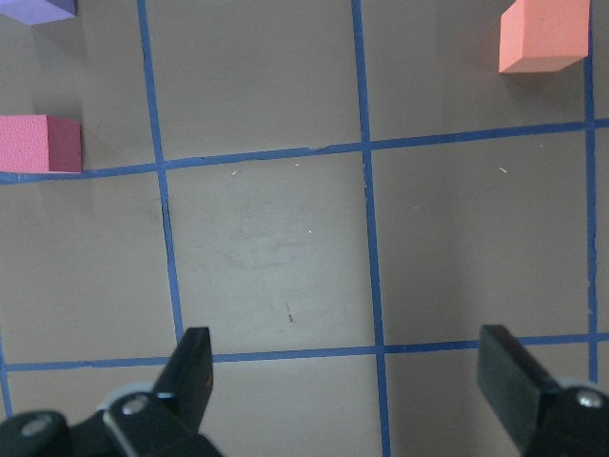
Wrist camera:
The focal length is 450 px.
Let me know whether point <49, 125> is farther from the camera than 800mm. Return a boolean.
false

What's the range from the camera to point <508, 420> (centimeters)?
That's 12.1cm.

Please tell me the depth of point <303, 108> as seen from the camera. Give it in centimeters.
Around 49.9cm.

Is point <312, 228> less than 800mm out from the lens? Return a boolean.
true

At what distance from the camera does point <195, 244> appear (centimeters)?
Point <195, 244> sits about 52.9cm away.

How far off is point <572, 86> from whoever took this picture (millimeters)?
Somewhere near 474mm.

